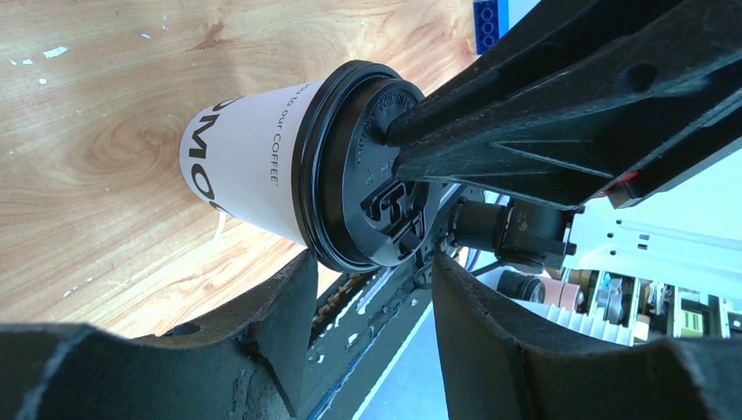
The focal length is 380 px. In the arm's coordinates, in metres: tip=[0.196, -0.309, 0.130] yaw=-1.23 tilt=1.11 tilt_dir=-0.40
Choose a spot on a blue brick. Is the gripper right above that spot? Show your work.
Blue brick: pixel (486, 17)
Going straight down, the gripper lands at: (373, 257)
Error right in the image ≈ 0.374 m
Error up in the image ≈ 0.209 m
Image right, in the arm's axes = (cos(yaw), sin(yaw)) = (cos(-1.23), sin(-1.23)) = (0.334, -0.942)
Image up, in the arm's axes = (-sin(yaw), cos(yaw)) = (0.942, 0.334)
Move = error right × image right + error up × image up = 0.374 × (0.334, -0.942) + 0.209 × (0.942, 0.334) = (0.322, -0.283) m
Goal = tip + move = (0.196, -0.309) + (0.322, -0.283) = (0.518, -0.592) m
Length of the move = √(0.322² + (-0.283)²) = 0.429 m
Lined up (within 0.02 m)? 0.429 ≥ 0.02, so no
